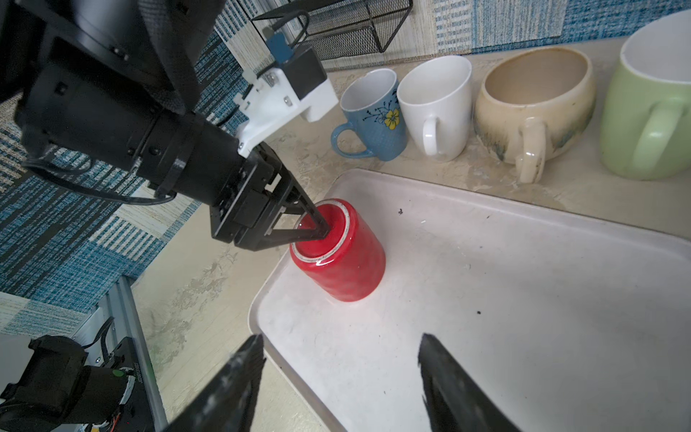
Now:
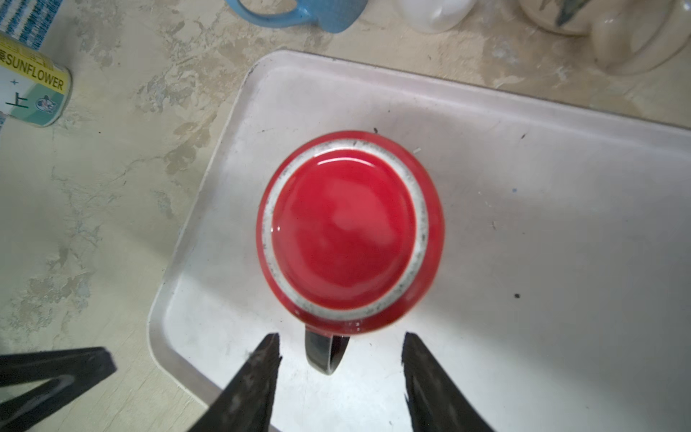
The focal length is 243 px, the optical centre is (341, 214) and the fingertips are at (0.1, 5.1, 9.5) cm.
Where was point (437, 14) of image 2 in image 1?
[441, 153]
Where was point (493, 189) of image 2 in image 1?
[467, 245]
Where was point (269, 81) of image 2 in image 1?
[346, 183]
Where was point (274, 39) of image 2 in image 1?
[353, 163]
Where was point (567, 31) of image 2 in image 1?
[510, 163]
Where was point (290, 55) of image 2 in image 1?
[360, 171]
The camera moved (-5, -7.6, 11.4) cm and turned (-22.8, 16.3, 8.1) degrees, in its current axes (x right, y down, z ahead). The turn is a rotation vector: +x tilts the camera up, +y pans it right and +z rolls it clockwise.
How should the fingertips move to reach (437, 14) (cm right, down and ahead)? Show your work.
Match in image 1: (441, 153)
Lens distortion: small
With the camera's turn undone = (441, 153) rotated by (22.8, -16.3, -8.1) degrees = (361, 30)
Parallax in x = 361 - 437 = -76 px
Pixels from centre = 361 - 341 = 20 px
Depth = (focal length · move right - pixels from centre · move ahead) / parallax = (243 · (-5) - 20 · 11.4) / (-76) = (-1215 - 228) / (-76) = -1443 / (-76) = 19.0 cm
Right of the camera ≈ 7.6 cm
Down from the camera ≈ -14.6 cm
From the fingertips = (right, down, depth) - fingertips = (7.6, -14.6, 19.0) - (0.1, 5.1, 9.5) = (7.5, -19.7, 9.5) cm
Between the fingers? no
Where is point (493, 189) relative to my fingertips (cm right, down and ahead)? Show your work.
Match in image 1: (467, 245)
Lens distortion: small
With the camera's turn undone = (467, 245) rotated by (22.8, -16.3, -8.1) degrees = (388, 135)
Parallax in x = 388 - 493 = -105 px
Pixels from centre = 388 - 341 = 47 px
Depth = (focal length · move right - pixels from centre · move ahead) / parallax = (243 · (-5) - 47 · 11.4) / (-105) = (-1215 - 535.8) / (-105) = -1750.8 / (-105) = 16.7 cm
Right of the camera ≈ 10.5 cm
Down from the camera ≈ -1.6 cm
From the fingertips = (right, down, depth) - fingertips = (10.5, -1.6, 16.7) - (0.1, 5.1, 9.5) = (10.4, -6.7, 7.2) cm
Between the fingers? no
